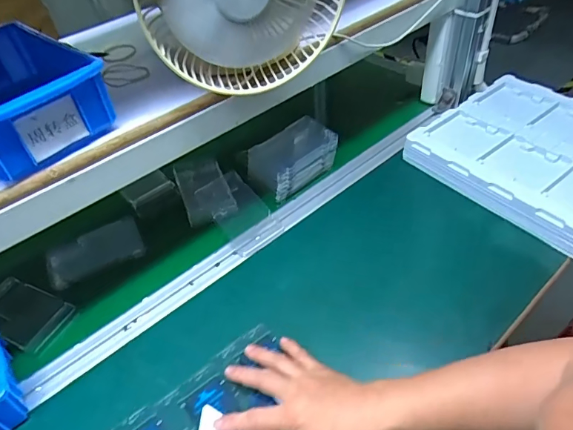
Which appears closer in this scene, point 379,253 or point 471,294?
point 471,294

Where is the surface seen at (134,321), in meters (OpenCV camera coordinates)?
(-0.191, 0.134, 0.542)

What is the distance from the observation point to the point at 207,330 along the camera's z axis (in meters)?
0.510

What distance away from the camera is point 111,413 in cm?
45.1

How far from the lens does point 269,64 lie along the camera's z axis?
47.8 cm

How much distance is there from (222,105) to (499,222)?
0.399 m

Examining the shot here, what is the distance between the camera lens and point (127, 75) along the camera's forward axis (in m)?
0.515

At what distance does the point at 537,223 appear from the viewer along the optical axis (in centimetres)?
55.9

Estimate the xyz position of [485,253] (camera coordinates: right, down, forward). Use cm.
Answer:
(26.6, 5.2, 57.9)

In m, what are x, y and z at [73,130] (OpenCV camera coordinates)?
(-0.197, -0.078, 0.396)

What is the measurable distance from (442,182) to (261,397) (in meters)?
0.405

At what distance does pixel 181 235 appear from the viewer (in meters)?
0.643

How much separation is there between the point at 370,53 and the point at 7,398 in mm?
585

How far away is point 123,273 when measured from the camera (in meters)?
0.603

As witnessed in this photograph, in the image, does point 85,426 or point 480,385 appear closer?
point 480,385

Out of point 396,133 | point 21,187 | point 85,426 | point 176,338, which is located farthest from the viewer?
point 396,133

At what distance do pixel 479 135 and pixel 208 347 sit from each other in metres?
0.508

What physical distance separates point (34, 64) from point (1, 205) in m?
0.211

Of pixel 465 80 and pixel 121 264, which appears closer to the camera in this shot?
pixel 121 264

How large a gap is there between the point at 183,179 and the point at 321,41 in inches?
13.93

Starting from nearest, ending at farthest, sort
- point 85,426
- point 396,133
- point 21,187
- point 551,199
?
point 21,187 → point 85,426 → point 551,199 → point 396,133

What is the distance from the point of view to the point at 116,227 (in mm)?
611

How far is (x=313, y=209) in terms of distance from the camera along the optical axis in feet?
2.158
